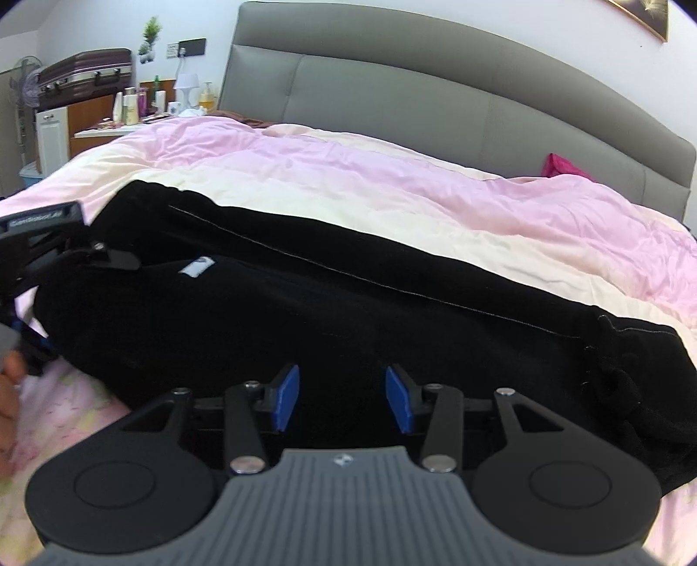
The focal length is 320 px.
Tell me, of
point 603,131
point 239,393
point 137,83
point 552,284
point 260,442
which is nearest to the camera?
point 260,442

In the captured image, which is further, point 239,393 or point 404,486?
point 239,393

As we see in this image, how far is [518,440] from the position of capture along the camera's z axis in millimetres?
60

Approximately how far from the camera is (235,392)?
86 mm

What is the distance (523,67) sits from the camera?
2.538 feet

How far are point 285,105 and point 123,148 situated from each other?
0.619m

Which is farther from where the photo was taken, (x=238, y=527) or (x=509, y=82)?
(x=509, y=82)

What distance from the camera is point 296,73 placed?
3.000 ft

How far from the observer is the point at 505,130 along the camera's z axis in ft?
2.805

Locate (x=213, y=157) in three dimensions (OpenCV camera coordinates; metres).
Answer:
(-0.265, -0.265, 0.556)

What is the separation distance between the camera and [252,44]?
0.920m

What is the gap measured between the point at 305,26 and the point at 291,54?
12.4 centimetres

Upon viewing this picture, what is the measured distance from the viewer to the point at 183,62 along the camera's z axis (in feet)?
3.553

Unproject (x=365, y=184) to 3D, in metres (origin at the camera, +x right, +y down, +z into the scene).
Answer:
(0.028, -0.180, 0.520)

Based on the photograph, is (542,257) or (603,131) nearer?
(542,257)

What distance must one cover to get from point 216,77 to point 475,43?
1066 mm

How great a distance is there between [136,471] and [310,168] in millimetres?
559

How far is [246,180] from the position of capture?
0.448 meters

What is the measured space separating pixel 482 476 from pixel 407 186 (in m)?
0.545

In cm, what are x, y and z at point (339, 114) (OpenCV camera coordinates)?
(-3.0, -56.8, 92.2)

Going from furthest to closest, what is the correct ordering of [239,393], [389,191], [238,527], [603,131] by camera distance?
[603,131] > [389,191] > [239,393] > [238,527]

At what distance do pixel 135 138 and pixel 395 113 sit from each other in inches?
29.23

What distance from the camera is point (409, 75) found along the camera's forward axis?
33.87 inches
